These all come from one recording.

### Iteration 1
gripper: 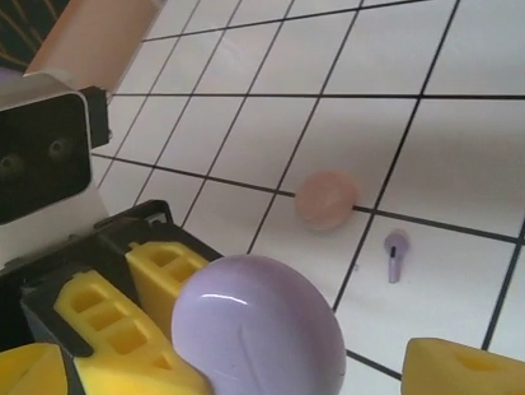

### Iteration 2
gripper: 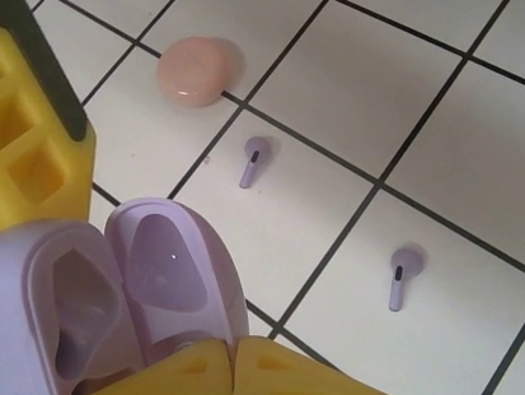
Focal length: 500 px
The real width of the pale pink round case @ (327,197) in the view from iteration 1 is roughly 48 millimeters.
